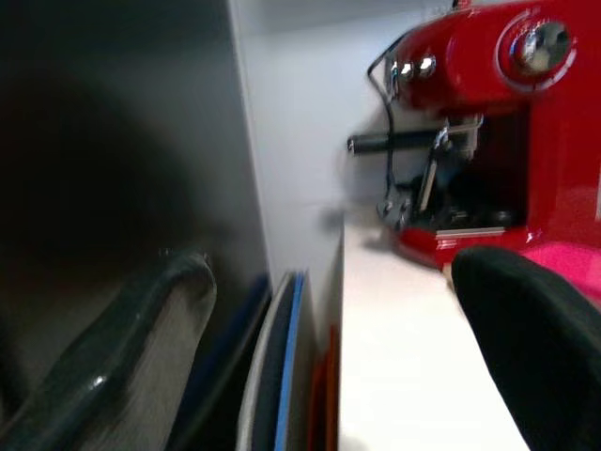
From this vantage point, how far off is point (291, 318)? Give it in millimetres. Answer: About 571 millimeters from the camera.
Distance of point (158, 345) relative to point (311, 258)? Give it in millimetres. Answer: Around 654 millimeters.
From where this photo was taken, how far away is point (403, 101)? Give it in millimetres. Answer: 471 millimeters or so.
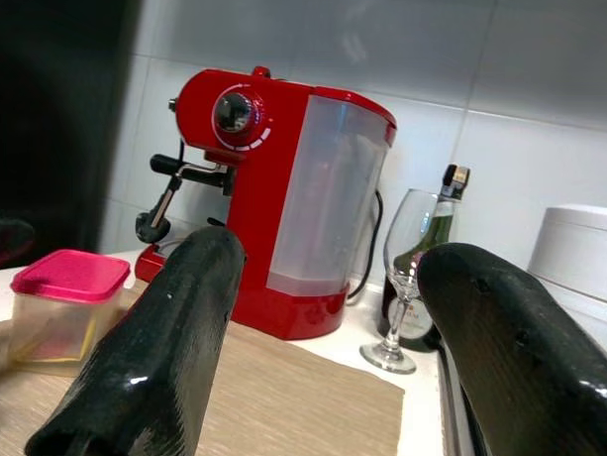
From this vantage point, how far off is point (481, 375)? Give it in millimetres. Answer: About 76 millimeters from the camera.
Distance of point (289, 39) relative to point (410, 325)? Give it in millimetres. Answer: Around 496 millimeters.
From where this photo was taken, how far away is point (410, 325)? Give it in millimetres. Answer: 497 millimeters or so.
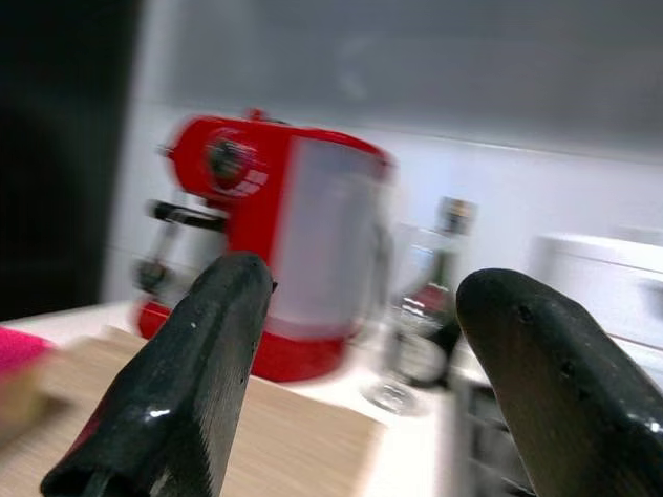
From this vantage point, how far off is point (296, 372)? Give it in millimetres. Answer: About 470 millimeters from the camera.
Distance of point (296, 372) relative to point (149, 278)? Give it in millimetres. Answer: Around 244 millimeters.
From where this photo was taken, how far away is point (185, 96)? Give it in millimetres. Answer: 790 millimeters or so.
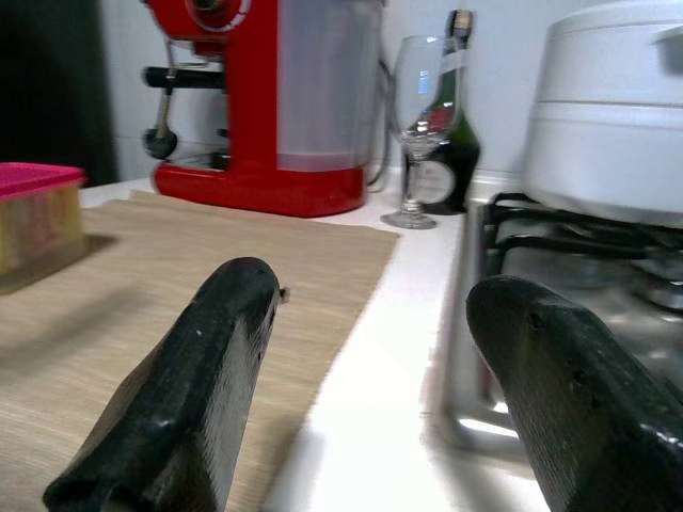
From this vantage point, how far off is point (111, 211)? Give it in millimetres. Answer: About 475 millimeters from the camera.
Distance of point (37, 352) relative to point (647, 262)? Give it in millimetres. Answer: Around 369 millimeters.
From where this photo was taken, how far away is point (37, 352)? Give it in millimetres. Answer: 211 millimeters or so.
